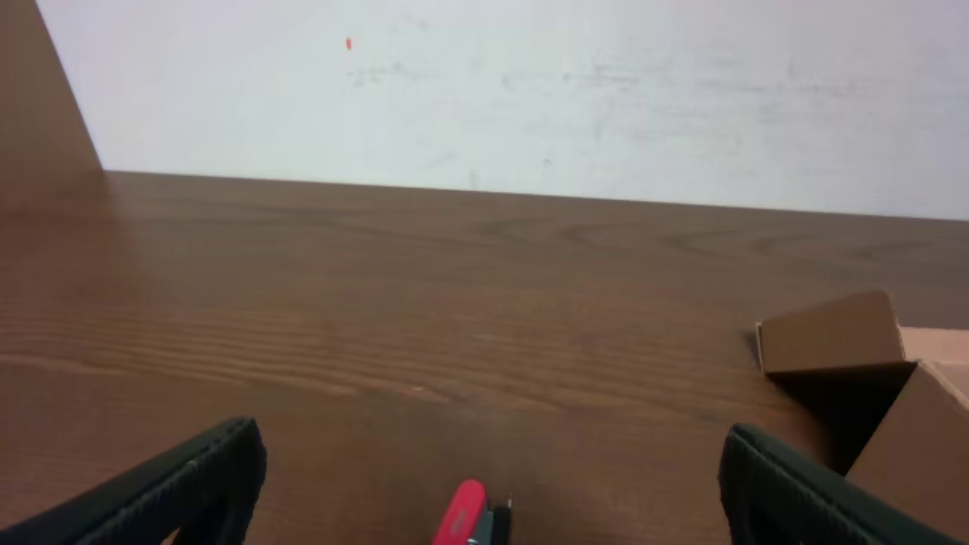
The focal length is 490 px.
- how far left-right is the box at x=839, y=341 relative to the hand
Answer in cm. Format: JSON Use signs: + is right.
- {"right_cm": 20.3}
